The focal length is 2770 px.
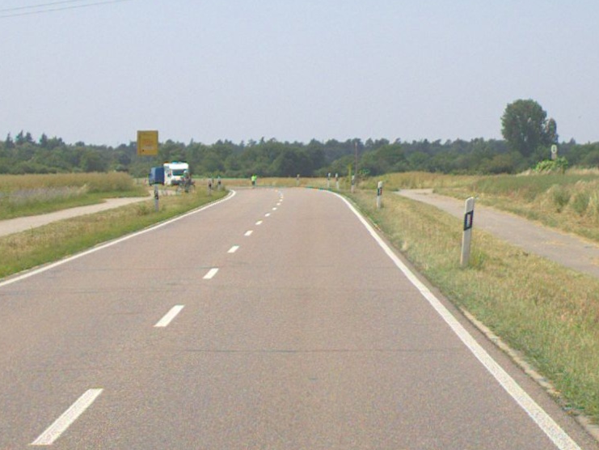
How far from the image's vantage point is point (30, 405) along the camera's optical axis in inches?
692

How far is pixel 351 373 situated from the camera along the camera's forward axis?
20.3 m

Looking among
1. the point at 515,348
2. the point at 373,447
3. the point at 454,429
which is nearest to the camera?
the point at 373,447

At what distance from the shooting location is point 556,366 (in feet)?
71.9

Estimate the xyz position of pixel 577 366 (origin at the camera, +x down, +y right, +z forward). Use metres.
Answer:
(1.06, 2.12, 21.04)

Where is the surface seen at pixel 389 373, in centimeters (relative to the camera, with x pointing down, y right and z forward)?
(108, 66, 2032)

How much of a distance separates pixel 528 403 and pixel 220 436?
302cm

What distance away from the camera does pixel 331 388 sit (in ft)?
62.7

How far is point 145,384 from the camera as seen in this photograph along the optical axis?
63.1 ft

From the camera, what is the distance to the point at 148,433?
1573cm

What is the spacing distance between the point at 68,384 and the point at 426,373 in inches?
111

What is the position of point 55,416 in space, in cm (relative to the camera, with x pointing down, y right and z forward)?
(116, -149, 1692)

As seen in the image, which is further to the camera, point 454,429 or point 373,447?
point 454,429

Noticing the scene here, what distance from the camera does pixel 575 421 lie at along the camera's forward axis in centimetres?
1678

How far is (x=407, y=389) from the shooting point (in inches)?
751

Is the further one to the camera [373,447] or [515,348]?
[515,348]

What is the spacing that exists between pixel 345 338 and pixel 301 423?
831cm

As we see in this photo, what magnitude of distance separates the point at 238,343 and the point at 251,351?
123 cm

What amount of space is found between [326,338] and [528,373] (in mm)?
4220

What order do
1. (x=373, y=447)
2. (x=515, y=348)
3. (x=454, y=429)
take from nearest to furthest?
(x=373, y=447)
(x=454, y=429)
(x=515, y=348)

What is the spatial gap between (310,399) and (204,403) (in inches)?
34.7

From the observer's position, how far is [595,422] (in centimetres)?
1684
